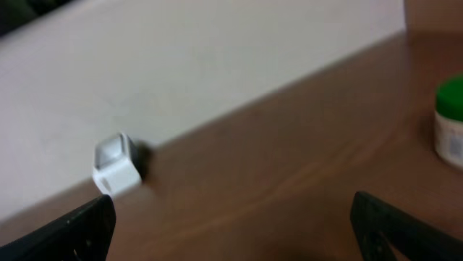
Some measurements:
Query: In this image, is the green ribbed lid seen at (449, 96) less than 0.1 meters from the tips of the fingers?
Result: no
